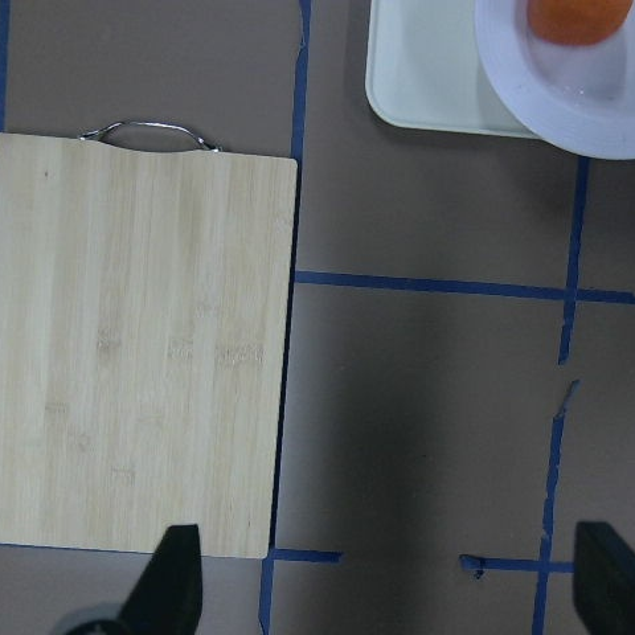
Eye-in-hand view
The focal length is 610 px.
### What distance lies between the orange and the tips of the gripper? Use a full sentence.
From the fingertips, the distance to the orange comes to 0.426 m.

